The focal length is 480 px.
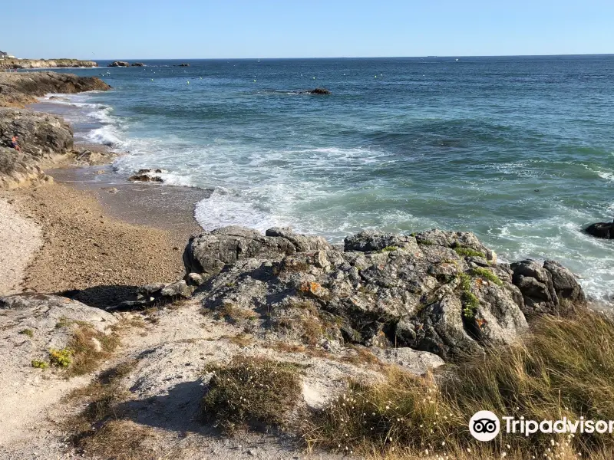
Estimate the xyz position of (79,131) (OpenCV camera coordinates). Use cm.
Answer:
(-1909, -827, 3970)

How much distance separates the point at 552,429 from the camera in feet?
16.9

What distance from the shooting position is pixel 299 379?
6738 millimetres

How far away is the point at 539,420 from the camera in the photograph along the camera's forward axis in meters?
5.30

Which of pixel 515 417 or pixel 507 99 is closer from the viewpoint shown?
pixel 515 417

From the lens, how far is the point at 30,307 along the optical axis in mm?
9555

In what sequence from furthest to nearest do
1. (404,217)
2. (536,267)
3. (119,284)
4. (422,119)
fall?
(422,119)
(404,217)
(119,284)
(536,267)

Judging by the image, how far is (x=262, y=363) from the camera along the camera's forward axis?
7.15 metres

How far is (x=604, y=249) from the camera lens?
1626 cm

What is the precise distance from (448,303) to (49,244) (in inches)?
544

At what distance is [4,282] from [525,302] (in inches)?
555

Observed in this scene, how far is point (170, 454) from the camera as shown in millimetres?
5679

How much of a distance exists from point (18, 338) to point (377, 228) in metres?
12.8

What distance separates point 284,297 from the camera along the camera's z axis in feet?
32.8

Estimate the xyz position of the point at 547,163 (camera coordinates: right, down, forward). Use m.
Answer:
(13.57, -3.75, 27.31)

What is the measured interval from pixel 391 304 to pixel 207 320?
3.77 metres

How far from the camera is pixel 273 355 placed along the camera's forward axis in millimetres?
8270

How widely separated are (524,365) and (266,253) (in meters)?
7.66

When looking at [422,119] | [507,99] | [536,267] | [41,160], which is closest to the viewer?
[536,267]

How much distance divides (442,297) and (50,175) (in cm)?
2436

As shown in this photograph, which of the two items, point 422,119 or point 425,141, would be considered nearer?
point 425,141

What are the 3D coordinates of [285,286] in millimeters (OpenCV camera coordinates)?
(-455, 1208, 10242)

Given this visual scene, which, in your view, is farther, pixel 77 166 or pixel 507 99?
pixel 507 99
